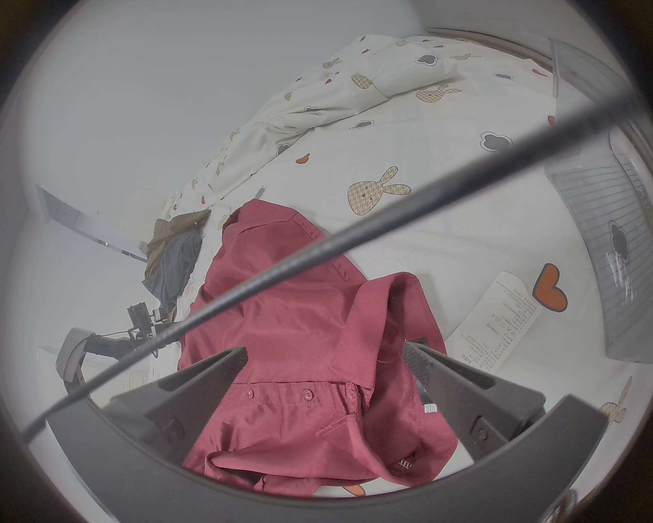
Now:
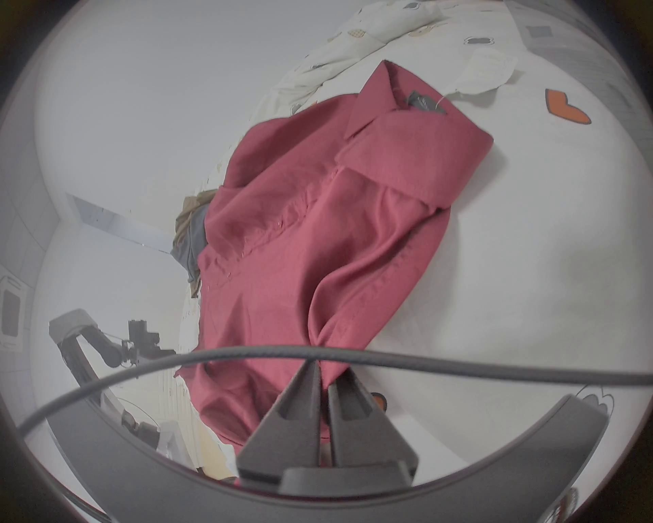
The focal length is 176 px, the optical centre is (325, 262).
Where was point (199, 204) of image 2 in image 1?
[173, 234]
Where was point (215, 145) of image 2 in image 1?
[191, 156]
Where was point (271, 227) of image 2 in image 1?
[265, 321]
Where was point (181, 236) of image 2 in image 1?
[153, 266]
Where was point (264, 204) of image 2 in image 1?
[257, 302]
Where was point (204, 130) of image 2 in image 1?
[181, 140]
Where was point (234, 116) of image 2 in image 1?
[215, 129]
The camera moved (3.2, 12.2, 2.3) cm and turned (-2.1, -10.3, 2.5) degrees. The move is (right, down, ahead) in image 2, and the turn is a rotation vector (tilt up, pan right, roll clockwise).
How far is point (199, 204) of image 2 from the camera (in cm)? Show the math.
In image 1: (173, 234)
Lens distortion: too large to triangulate
Depth ≈ 58.6 cm
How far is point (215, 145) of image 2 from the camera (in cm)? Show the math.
In image 1: (191, 156)
Lens distortion: too large to triangulate
Depth ≈ 92.5 cm
